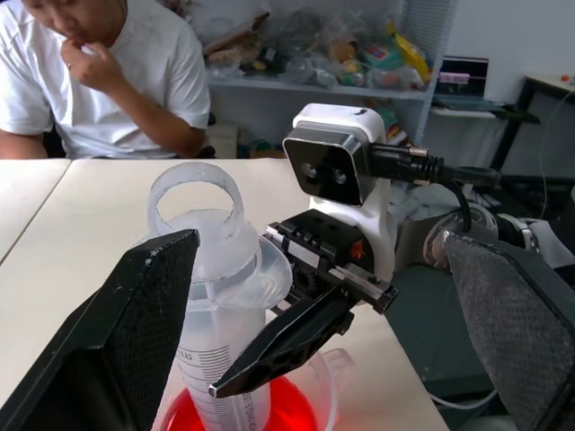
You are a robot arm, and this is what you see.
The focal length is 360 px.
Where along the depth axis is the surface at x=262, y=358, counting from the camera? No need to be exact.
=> About 14 centimetres.
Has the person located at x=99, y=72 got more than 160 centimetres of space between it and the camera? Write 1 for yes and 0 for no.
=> 0
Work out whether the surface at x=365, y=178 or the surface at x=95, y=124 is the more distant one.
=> The surface at x=95, y=124.
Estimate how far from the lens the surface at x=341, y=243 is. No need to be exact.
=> About 18 centimetres.
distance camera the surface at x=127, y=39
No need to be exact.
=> About 78 centimetres.
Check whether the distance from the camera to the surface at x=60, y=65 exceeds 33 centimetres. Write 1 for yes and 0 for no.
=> 1
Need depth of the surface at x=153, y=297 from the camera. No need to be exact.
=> About 7 centimetres.
